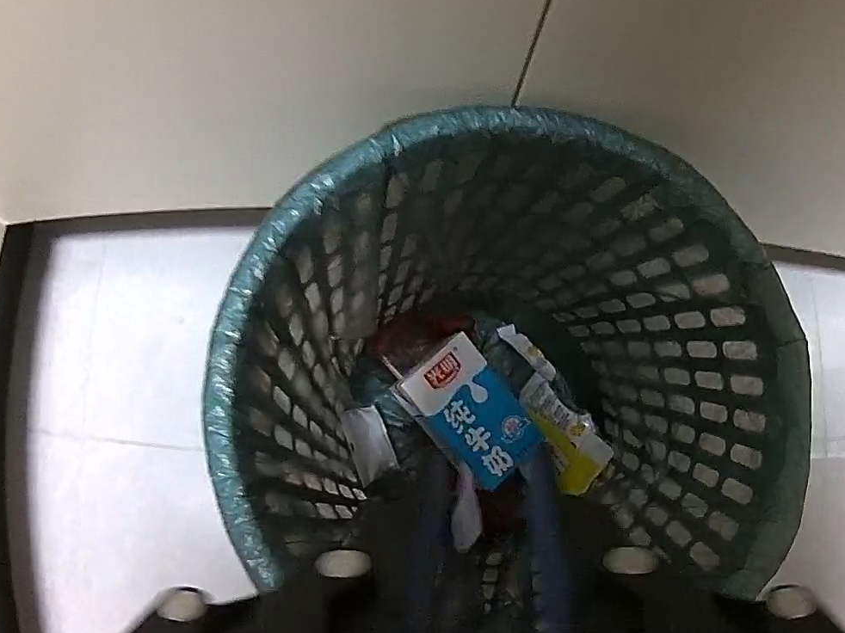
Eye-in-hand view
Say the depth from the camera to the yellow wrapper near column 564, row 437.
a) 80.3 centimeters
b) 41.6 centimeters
b
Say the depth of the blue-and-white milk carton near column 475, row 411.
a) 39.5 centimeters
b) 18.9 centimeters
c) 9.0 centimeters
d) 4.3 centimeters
a
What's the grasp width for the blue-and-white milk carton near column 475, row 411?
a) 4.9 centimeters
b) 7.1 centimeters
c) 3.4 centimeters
b
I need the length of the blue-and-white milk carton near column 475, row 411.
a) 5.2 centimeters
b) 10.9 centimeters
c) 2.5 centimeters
b
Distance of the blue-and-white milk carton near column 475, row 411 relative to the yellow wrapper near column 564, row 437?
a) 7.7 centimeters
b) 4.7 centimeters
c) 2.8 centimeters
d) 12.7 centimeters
a
